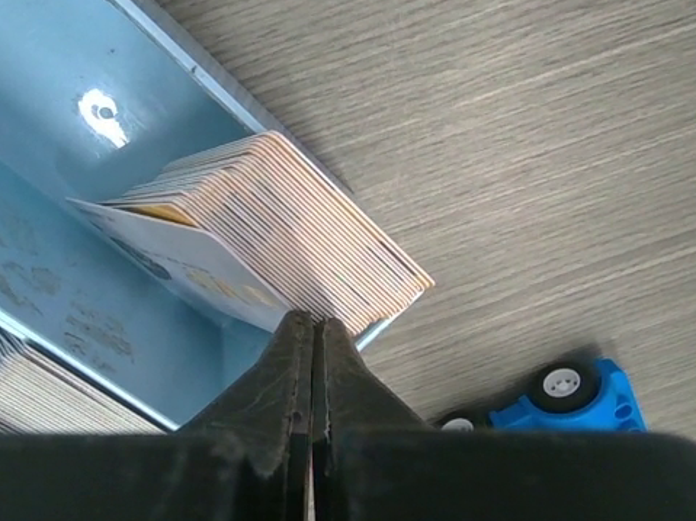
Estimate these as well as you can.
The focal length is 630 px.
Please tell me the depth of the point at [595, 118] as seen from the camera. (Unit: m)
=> 0.232 m.
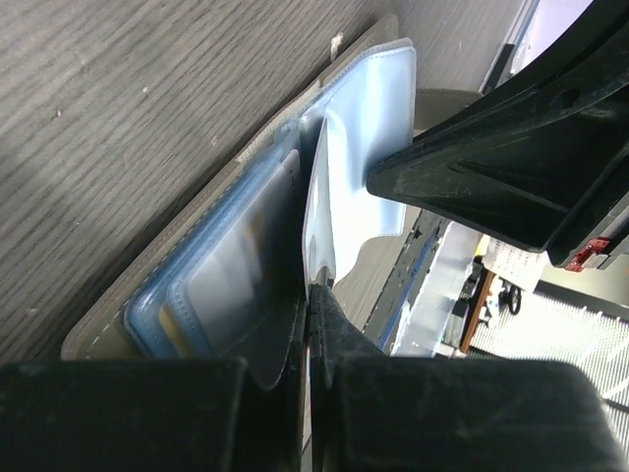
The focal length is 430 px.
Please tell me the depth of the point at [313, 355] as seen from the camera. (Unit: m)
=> 0.086 m.
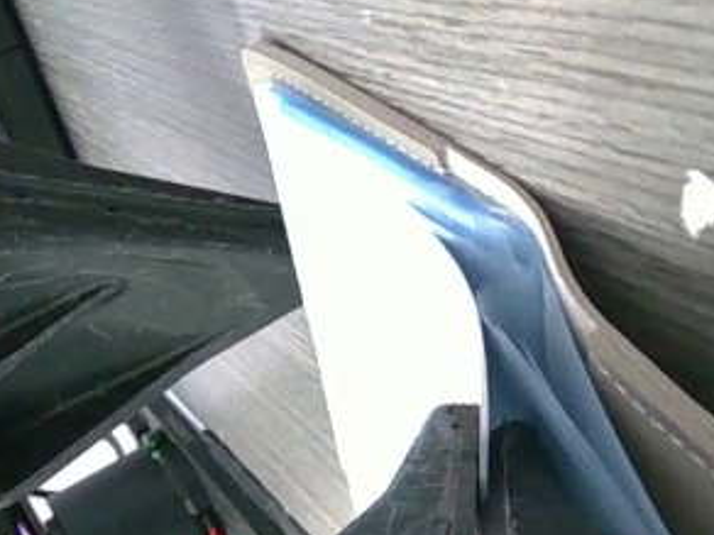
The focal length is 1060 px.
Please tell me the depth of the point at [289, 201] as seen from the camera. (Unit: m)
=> 0.190 m.
